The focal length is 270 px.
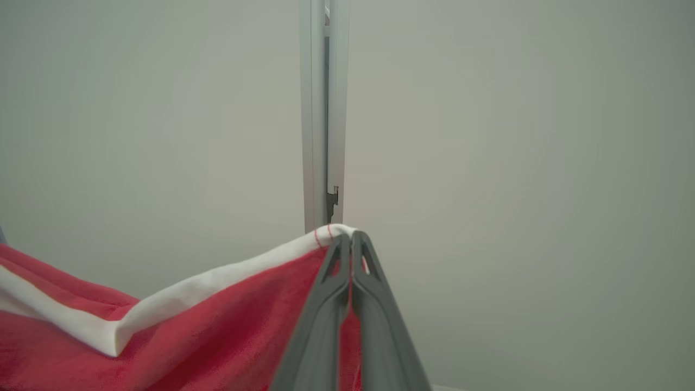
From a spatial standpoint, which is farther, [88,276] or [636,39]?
[88,276]

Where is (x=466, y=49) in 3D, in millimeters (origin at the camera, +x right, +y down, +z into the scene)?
(168, -239, 373)

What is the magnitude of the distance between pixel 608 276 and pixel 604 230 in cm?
8.0

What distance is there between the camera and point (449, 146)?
1.367 feet

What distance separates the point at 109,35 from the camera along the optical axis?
1.595 feet

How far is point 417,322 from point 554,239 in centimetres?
27.8

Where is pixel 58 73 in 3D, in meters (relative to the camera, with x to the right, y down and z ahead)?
(-0.620, -0.311, 0.537)

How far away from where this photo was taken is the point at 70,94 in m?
0.55

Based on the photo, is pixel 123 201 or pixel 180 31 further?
pixel 123 201

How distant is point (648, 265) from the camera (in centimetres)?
38.9

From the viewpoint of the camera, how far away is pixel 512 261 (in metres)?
0.44

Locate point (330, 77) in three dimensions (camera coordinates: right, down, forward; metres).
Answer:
(-0.028, -0.229, 0.435)

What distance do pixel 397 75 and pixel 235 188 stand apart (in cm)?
35.7

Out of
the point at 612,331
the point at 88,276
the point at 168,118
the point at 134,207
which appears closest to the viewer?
the point at 612,331

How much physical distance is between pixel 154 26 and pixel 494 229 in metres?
0.69

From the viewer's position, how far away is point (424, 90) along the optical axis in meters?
0.40

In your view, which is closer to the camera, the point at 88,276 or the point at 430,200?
the point at 430,200

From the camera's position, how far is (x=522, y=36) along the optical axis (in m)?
0.35

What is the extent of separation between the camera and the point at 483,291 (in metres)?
0.47

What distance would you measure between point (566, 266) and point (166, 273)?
0.82 metres

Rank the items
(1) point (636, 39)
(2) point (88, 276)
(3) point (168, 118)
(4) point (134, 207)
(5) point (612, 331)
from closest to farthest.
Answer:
1. (1) point (636, 39)
2. (5) point (612, 331)
3. (3) point (168, 118)
4. (4) point (134, 207)
5. (2) point (88, 276)

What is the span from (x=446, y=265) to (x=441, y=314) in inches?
4.02

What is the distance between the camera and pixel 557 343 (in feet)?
1.51
